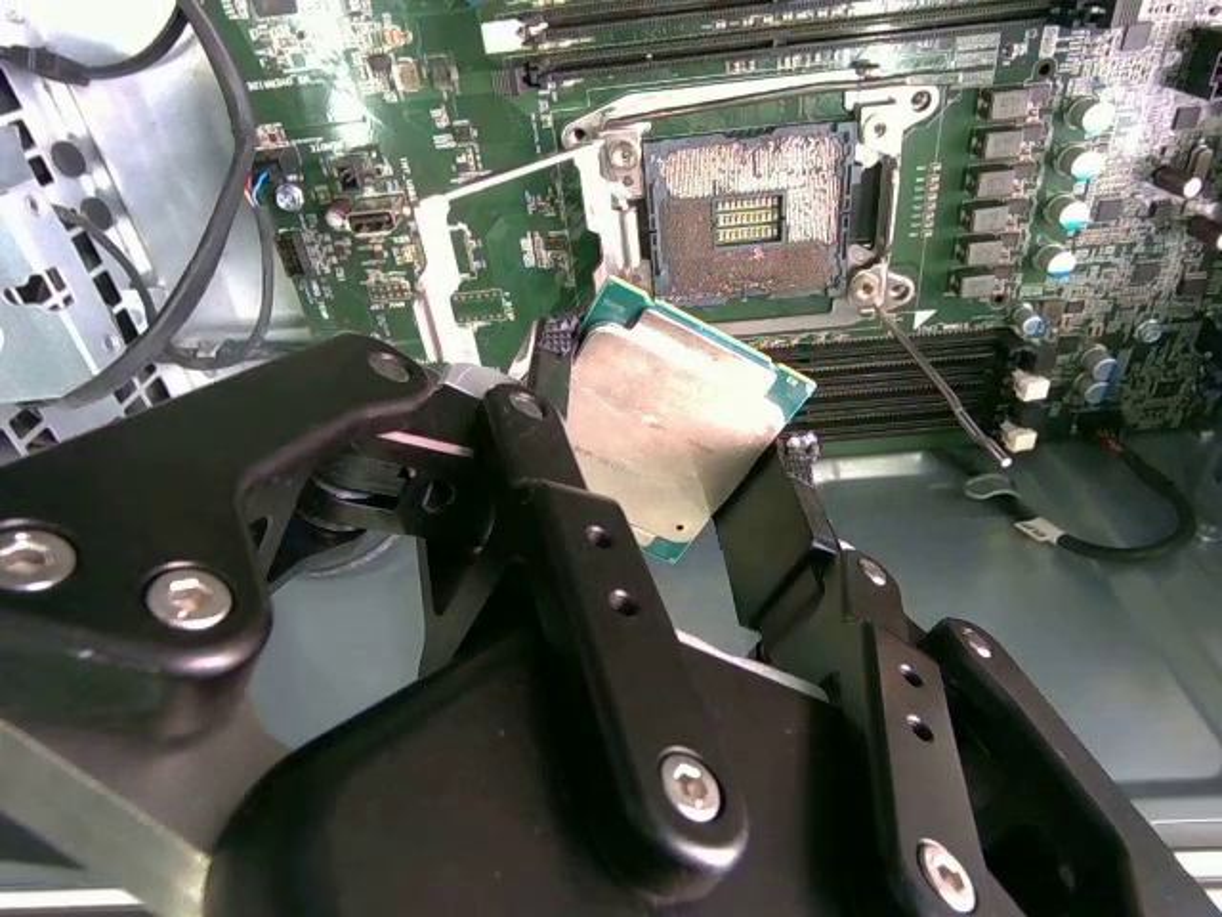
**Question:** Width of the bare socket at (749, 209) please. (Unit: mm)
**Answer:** around 56 mm

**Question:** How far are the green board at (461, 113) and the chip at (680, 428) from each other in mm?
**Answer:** around 121 mm

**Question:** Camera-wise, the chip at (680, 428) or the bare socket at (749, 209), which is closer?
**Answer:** the chip

